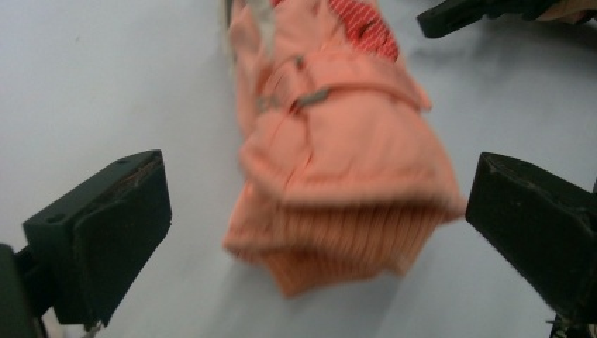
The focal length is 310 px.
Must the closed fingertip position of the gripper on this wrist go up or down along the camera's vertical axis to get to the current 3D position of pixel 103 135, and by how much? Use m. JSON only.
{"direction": "up", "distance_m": 0.024}

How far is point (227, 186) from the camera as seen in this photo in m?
0.198

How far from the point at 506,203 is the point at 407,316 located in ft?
0.428

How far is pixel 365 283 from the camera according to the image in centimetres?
18.3

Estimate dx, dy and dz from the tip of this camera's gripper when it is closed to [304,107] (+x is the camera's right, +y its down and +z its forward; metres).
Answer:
(-0.007, -0.026, 0.007)

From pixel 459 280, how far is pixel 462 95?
0.146m

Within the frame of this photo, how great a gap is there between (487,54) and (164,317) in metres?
0.320

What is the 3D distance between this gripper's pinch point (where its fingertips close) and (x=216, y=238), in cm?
10.3

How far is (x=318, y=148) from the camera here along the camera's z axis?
0.110 meters

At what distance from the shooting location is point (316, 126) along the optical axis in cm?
11.4

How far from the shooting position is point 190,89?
22.4 cm

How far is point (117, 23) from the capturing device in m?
0.241

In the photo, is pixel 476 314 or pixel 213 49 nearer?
pixel 476 314

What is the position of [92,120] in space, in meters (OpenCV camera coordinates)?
(-0.141, -0.033, 0.208)

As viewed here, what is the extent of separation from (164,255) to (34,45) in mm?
191

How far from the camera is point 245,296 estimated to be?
174mm

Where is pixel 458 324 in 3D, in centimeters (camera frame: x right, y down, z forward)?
(9.4, 9.2, 17.9)

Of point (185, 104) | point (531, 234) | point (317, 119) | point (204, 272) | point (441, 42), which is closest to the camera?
point (531, 234)

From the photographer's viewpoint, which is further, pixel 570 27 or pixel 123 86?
pixel 570 27

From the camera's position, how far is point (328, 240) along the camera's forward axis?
4.39 inches

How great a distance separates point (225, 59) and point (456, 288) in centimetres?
22.7

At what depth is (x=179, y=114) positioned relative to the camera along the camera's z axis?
0.215 meters

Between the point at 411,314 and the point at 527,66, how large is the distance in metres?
0.239

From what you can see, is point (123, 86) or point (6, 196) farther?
point (123, 86)

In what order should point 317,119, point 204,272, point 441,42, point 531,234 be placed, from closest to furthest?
point 531,234 → point 317,119 → point 204,272 → point 441,42

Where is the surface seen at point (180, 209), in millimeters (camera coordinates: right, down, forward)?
(-73, 25, 190)

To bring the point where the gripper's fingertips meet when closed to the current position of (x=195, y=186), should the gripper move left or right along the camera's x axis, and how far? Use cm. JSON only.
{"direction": "left", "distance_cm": 7.7}
